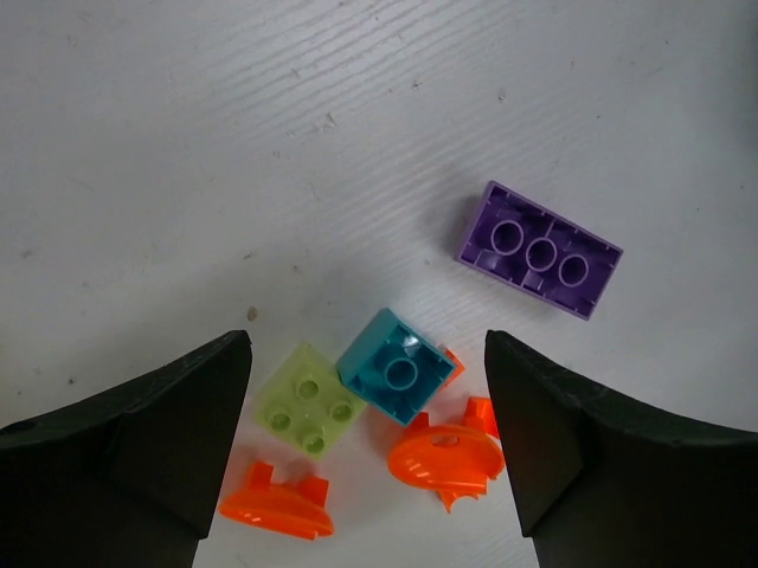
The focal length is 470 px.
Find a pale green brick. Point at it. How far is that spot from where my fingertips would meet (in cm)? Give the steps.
Where the fingertips would meet: at (364, 341), depth ≈ 14.9 cm
Pale green brick: at (303, 405), depth ≈ 17.0 cm
Ahead = object depth - fingertip depth = 17.0 - 14.9 = 2.1 cm
Right of the fingertips ≈ -2.3 cm
Down from the fingertips ≈ 2.6 cm
Straight-line distance = sqrt(ahead^2 + right^2 + down^2) = sqrt(2.1^2 + (-2.3)^2 + 2.6^2) = 4.1 cm
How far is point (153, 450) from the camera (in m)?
0.088
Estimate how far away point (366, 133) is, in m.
0.173
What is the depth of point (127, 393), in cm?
9.3
